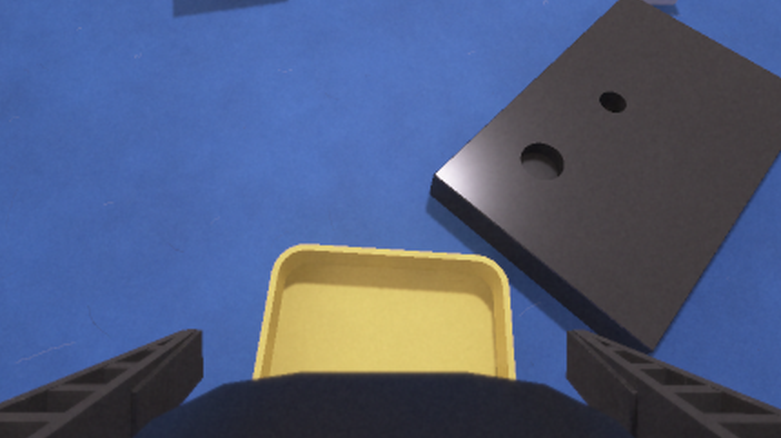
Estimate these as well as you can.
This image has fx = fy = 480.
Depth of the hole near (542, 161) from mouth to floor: 0.3 inches
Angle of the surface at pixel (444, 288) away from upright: 90°
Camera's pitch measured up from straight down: 24°
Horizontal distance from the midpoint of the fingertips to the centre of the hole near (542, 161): 4.5 inches
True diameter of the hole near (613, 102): 0.5 inches
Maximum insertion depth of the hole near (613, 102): 0.4 inches
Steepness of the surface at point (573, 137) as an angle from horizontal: 0°
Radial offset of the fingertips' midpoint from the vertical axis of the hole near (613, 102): 6.5 inches
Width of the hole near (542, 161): 0.8 inches
